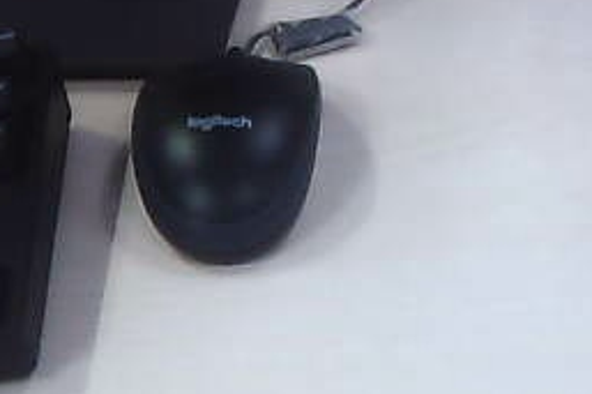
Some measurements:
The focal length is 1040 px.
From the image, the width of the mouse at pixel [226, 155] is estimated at 0.058 m.
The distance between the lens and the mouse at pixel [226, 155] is 0.313 m.
